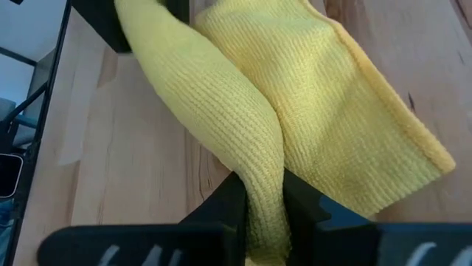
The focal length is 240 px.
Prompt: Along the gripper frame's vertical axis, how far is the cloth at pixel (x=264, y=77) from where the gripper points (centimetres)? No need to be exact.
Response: up 4 cm

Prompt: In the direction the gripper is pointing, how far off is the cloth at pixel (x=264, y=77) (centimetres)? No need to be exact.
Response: 2 cm

